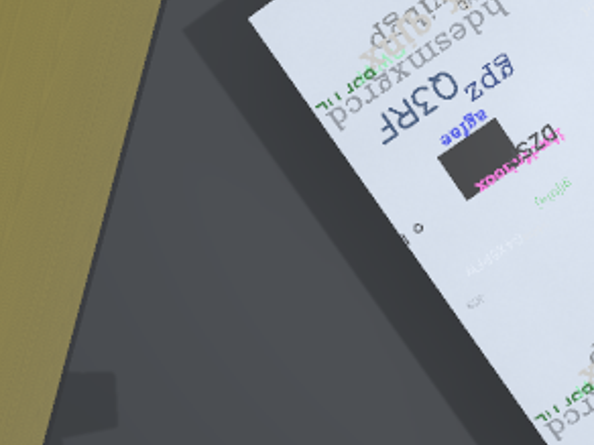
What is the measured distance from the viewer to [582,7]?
0.17 metres

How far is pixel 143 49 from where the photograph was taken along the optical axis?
0.70 meters

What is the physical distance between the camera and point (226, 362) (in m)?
0.22

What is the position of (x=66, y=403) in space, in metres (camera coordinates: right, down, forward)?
(-0.062, 0.048, 0.229)

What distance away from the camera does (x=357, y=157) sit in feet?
0.59

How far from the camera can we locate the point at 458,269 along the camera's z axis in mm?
182

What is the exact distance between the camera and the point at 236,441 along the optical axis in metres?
0.23

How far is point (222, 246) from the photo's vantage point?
219 mm

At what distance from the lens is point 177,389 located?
227 millimetres

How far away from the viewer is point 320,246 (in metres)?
0.22
